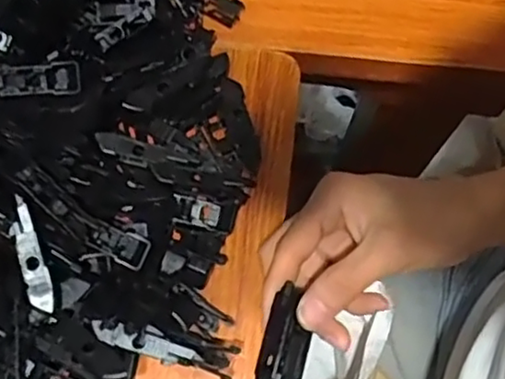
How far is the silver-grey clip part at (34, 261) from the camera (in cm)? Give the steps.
Edge pixels: (15, 195), (48, 314)
Real size ≈ 6.7 cm
Size in the image = sqrt((48 - 15)^2 + (314 - 195)^2) = 123 px
Focal length ≈ 660 px
Depth = focal length * real size / size in the image = 660 * 6.7 / 123 = 36.0 cm
